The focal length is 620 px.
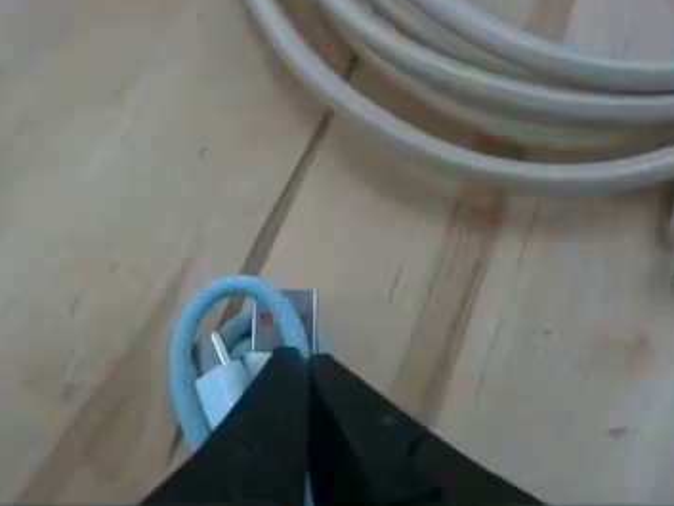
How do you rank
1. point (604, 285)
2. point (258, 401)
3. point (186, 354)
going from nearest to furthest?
point (258, 401) < point (186, 354) < point (604, 285)

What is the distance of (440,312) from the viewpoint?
0.129 meters

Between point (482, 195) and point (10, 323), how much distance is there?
0.101 metres

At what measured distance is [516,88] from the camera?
5.17 inches

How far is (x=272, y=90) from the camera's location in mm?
140

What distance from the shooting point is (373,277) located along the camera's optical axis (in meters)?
0.129

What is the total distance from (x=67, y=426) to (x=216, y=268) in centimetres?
4.1

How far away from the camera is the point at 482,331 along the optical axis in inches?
5.07

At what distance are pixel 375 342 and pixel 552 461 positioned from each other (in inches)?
1.56

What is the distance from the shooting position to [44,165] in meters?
0.123

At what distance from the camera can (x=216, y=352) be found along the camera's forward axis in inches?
4.46

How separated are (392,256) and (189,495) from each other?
8.0 cm

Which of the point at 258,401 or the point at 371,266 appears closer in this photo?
the point at 258,401

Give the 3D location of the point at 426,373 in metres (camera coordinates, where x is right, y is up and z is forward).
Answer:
(0.017, -0.024, 0.124)

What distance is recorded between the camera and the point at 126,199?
124 mm

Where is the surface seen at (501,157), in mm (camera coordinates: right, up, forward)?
(35, 21, 144)

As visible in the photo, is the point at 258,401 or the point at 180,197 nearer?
the point at 258,401

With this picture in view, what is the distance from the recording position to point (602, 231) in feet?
0.465

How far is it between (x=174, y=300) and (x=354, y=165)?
0.049 meters

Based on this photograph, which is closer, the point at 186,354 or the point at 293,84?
the point at 186,354

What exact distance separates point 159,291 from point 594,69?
0.321ft

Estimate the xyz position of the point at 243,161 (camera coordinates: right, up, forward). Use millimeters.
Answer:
(-20, 20, 132)

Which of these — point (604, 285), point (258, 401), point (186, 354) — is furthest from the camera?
point (604, 285)
